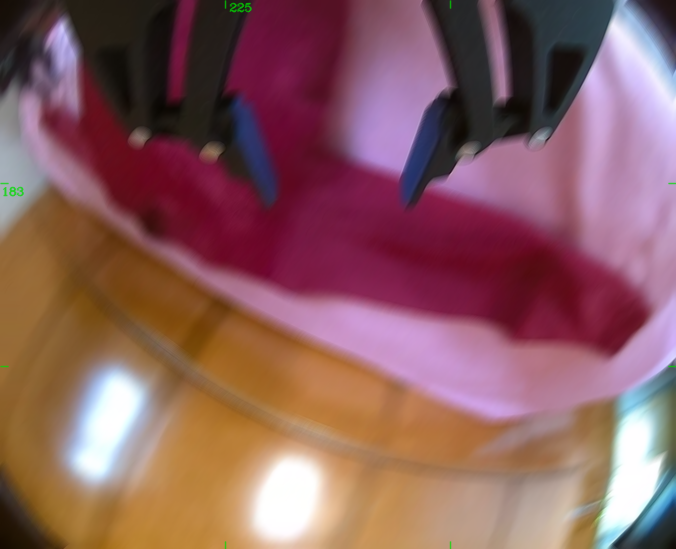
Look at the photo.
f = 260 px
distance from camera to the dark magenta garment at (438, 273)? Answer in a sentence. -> From the lens, the dark magenta garment at (438, 273) is about 20.6 cm away.
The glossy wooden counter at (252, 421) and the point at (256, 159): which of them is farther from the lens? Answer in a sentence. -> Seen from the camera, of the glossy wooden counter at (252, 421) and the point at (256, 159) the further one is the glossy wooden counter at (252, 421).
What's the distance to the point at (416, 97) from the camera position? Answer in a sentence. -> The range from the camera to the point at (416, 97) is 13.8 cm.
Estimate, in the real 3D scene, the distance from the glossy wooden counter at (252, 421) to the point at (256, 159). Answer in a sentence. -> A straight line from the glossy wooden counter at (252, 421) to the point at (256, 159) would be 41.6 cm long.
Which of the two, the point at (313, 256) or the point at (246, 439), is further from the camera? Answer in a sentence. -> Of the point at (313, 256) and the point at (246, 439), the camera is farther from the point at (246, 439).
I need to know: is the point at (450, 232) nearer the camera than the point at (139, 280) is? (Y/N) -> Y
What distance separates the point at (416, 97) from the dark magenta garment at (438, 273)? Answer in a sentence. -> The direct distance between the point at (416, 97) and the dark magenta garment at (438, 273) works out to 13.8 cm.
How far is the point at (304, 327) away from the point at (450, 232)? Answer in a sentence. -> The vector from the point at (304, 327) to the point at (450, 232) has a length of 29.5 cm.
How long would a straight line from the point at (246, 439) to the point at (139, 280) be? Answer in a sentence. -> The Euclidean distance from the point at (246, 439) to the point at (139, 280) measures 41.1 cm.
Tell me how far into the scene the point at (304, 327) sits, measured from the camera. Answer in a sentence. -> Seen from the camera, the point at (304, 327) lies at a depth of 41.2 cm.
